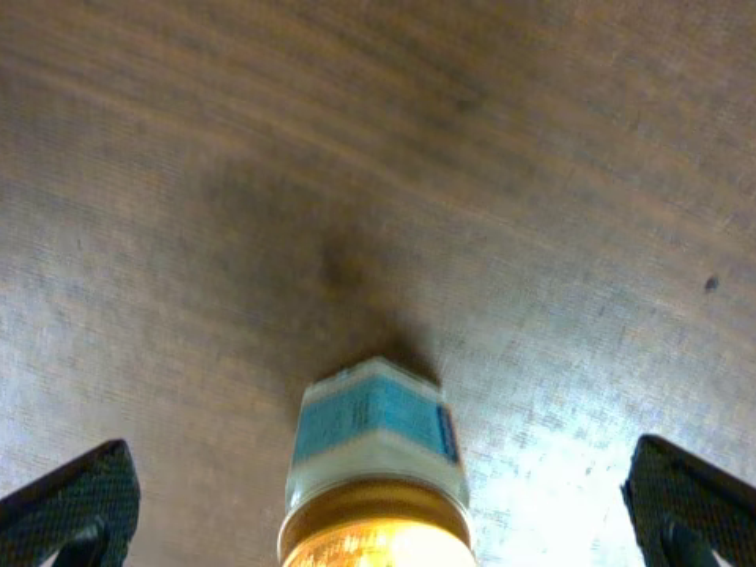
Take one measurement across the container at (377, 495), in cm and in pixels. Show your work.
True size ≈ 3.8 cm
Edge pixels: (292, 462), (460, 462)
Size in pixels = 460 - 292 = 168 px
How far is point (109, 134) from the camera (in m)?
0.11
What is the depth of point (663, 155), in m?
0.12
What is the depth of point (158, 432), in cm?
14.7
